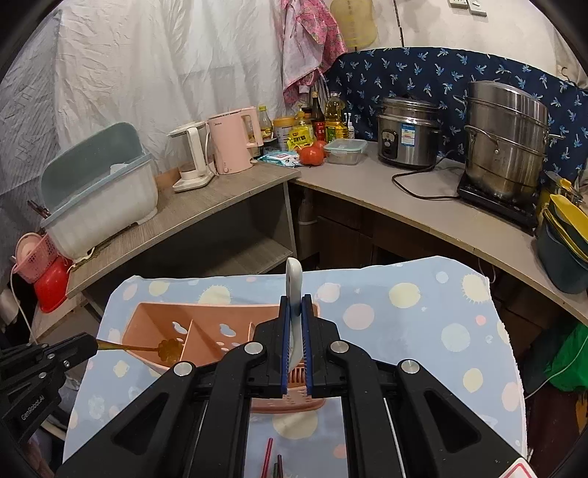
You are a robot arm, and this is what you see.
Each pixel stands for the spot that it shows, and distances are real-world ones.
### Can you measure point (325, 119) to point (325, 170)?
approx. 343 mm

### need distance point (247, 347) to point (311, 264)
approx. 1041 mm

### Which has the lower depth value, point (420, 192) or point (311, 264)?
point (420, 192)

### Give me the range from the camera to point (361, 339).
approx. 285 mm

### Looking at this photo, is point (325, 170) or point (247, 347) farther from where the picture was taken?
point (325, 170)

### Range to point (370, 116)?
approx. 1015 mm

